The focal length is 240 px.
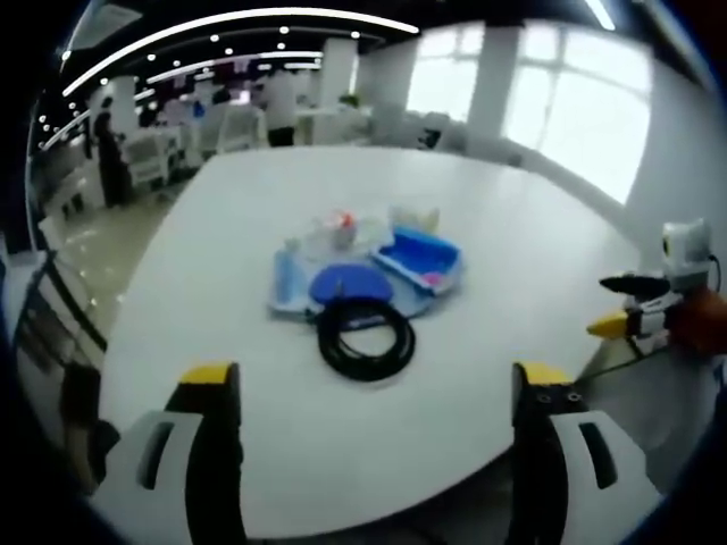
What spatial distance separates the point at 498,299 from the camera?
352 mm

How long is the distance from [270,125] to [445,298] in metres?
2.712

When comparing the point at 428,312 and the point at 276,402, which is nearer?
the point at 276,402

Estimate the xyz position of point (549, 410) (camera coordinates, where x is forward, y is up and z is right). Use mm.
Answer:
(63, -57, 69)

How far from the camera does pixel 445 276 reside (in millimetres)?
321

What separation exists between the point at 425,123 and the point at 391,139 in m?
0.970

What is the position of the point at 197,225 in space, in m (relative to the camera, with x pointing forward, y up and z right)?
(0.401, 0.086, -0.367)

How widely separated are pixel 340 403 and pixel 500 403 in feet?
0.586

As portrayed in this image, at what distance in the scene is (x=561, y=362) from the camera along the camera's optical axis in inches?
10.13

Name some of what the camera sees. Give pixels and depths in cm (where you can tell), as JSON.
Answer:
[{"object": "black coiled cable", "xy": [366, 337]}, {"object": "blue tray", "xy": [420, 257], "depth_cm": 35.8}, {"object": "round blue disc", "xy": [351, 286], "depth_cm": 31.5}, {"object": "white table", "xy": [227, 261], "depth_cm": 33.5}]

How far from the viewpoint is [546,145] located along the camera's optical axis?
1805mm

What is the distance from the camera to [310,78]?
12.840 ft

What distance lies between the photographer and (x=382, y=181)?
693 millimetres

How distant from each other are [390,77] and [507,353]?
5420mm

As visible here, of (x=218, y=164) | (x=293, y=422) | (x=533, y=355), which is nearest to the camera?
(x=293, y=422)

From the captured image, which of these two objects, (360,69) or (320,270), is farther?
(360,69)

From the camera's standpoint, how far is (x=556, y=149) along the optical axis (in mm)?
1714

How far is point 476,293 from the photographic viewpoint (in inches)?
14.02
